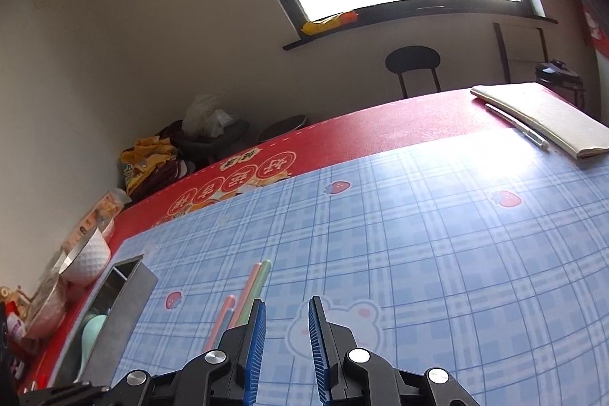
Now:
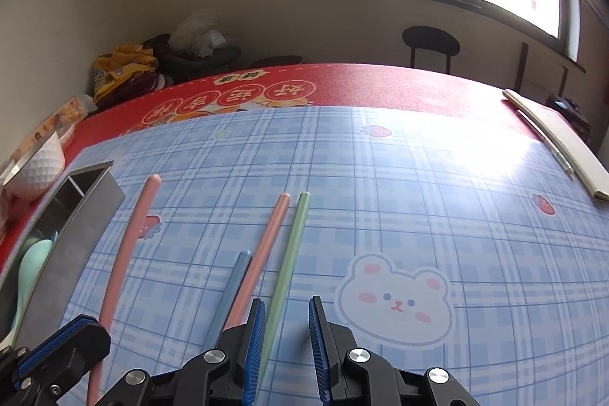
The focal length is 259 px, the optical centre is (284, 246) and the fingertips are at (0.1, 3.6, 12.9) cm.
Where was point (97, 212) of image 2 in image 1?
[137, 292]
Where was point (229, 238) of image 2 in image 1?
[223, 302]
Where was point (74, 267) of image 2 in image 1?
[124, 332]
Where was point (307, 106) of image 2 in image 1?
[286, 178]
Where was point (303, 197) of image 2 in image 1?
[271, 263]
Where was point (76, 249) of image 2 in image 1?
[124, 320]
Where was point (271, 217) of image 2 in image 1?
[247, 282]
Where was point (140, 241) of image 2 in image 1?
[169, 311]
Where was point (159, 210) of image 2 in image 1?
[181, 287]
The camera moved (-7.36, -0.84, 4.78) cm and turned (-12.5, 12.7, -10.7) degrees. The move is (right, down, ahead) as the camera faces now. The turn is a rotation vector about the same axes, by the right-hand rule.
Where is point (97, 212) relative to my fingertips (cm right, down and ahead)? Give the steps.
Same point in image 1: (137, 292)
Lens distortion: too large to triangulate
Depth by eye ~ 18.5 cm
Right of the camera ~ -16.6 cm
Down from the camera ~ -3.1 cm
Offset = (right, down, depth) - fingertips = (-16.6, -3.1, 18.5) - (0.1, 3.6, 12.9) = (-16.7, -6.7, 5.6) cm
Would closing now pinch that exact spot? no
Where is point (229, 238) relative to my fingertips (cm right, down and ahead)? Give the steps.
Same point in image 1: (223, 302)
Lens distortion: small
Without the rotation = (223, 302) rotated by (12.5, -12.7, 10.7) degrees = (155, 228)
Disparity in x = 155 - 229 = -74 px
Pixels from centre = 155 - 284 = -129 px
Depth = (focal length * move right - pixels from centre * move ahead) / disparity = (259 * (-7.36) - (-129) * 4.78) / (-74) = (-1906.24 - (-616.62)) / (-74) = -1289.62 / (-74) = 17.4 cm
Right of the camera = (x - centre x) * depth / focal length = (229 - 284) * 17.4 / 259 = -3.7 cm
Down from the camera = (y - centre y) * depth / focal length = (238 - 246) * 17.4 / 259 = -0.5 cm
Offset = (right, down, depth) - fingertips = (-3.7, -0.5, 17.4) - (0.1, 3.6, 12.9) = (-3.8, -4.1, 4.5) cm
Would closing now pinch that exact spot? no
